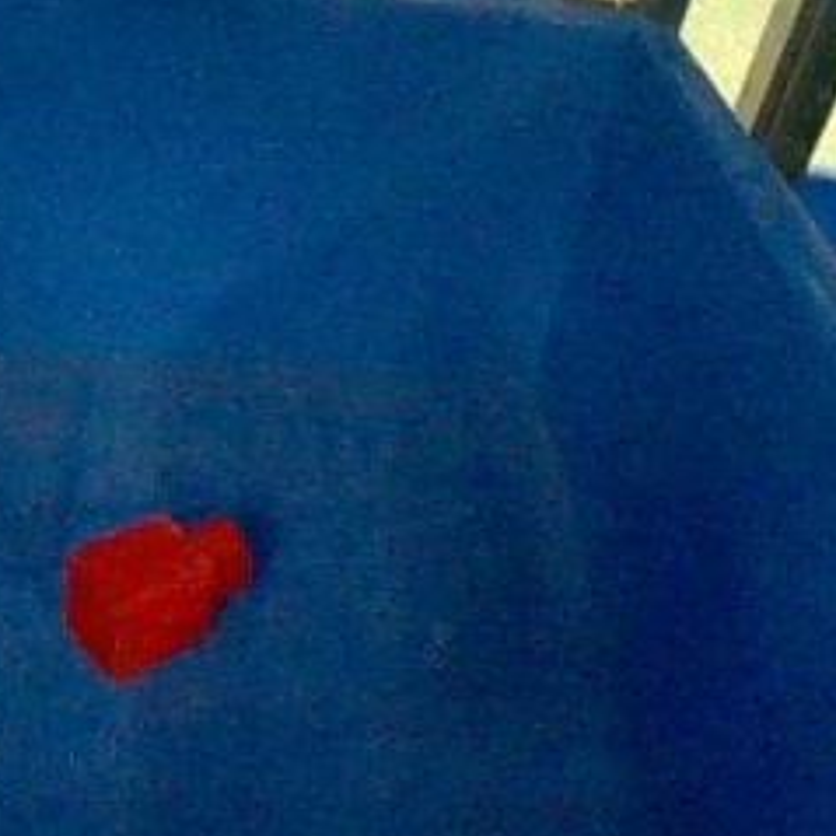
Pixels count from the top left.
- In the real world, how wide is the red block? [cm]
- Approximately 6.5 cm
